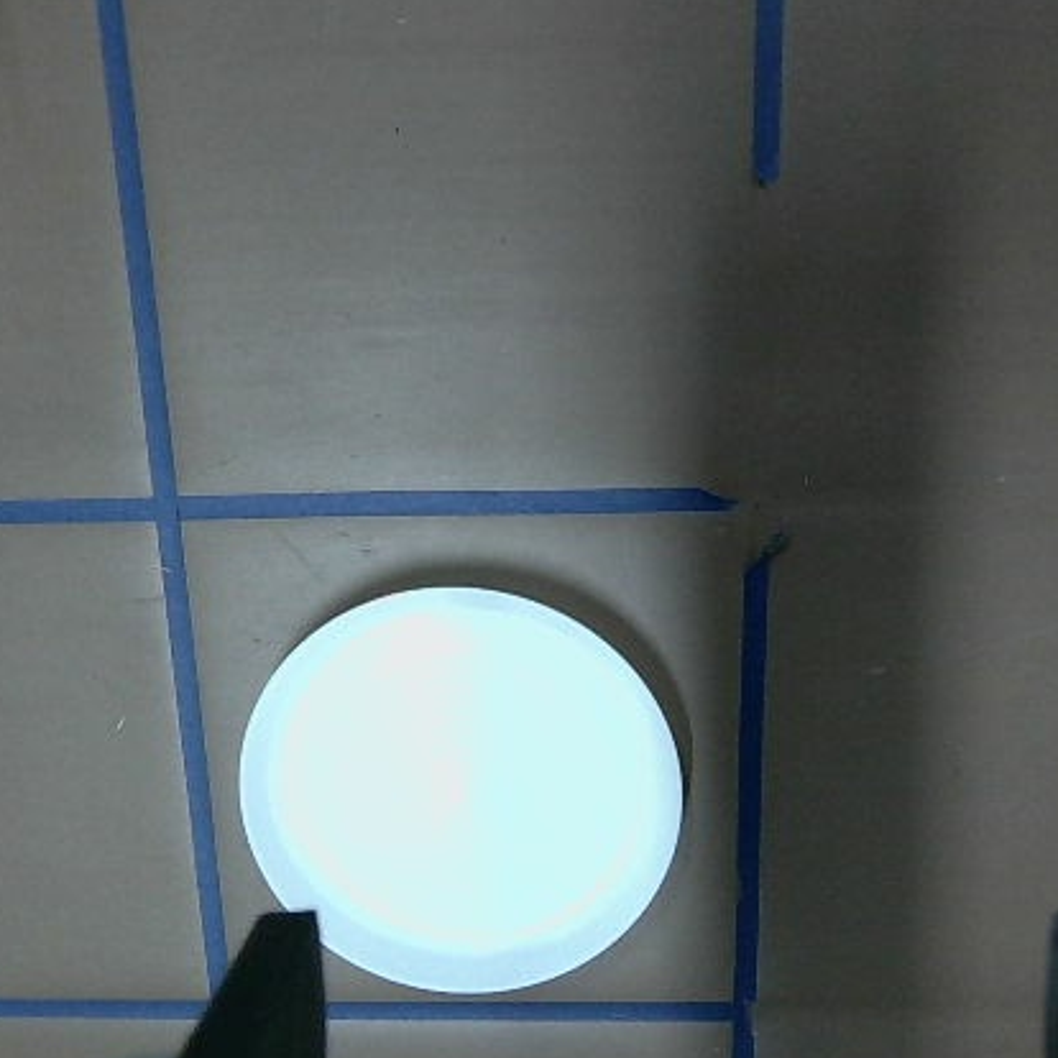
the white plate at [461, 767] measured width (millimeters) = 182
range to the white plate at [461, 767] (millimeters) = 496
